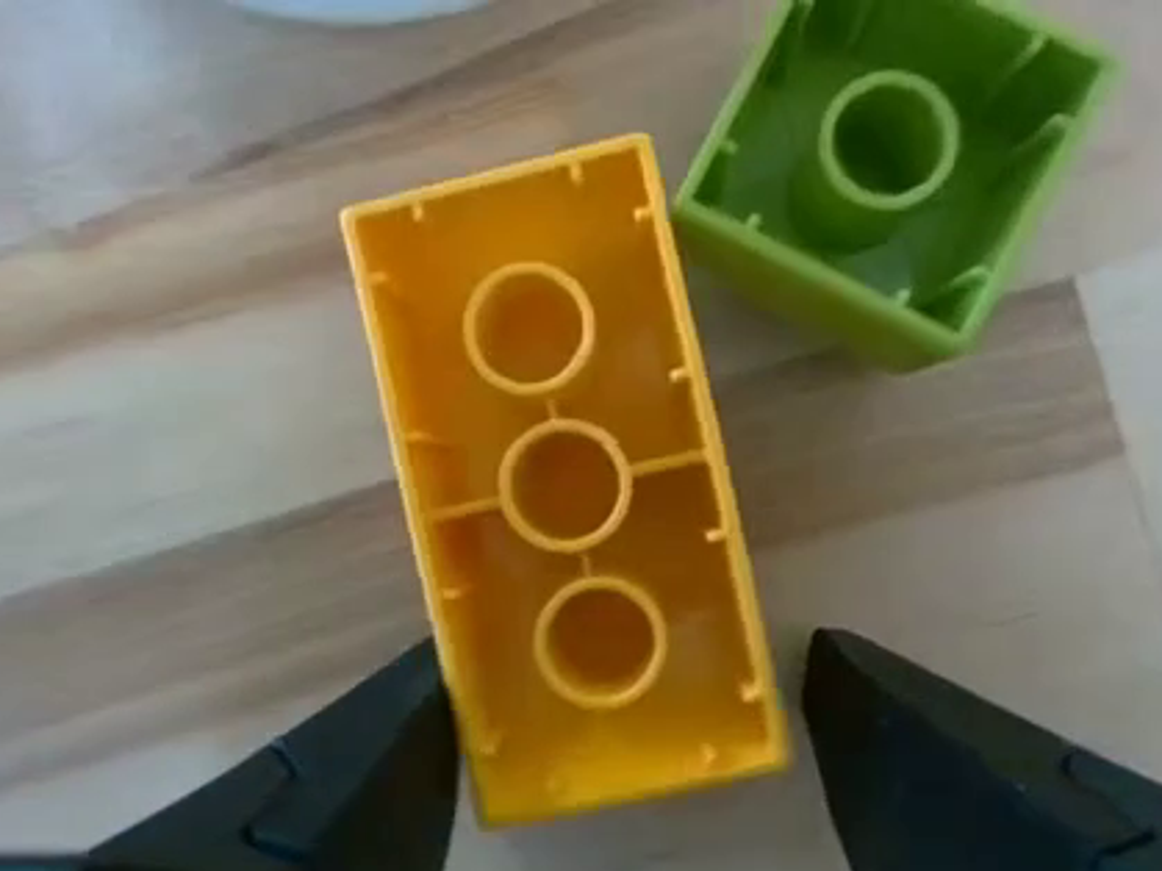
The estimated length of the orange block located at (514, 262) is 6 centimeters.
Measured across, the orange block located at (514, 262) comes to 3 centimeters.
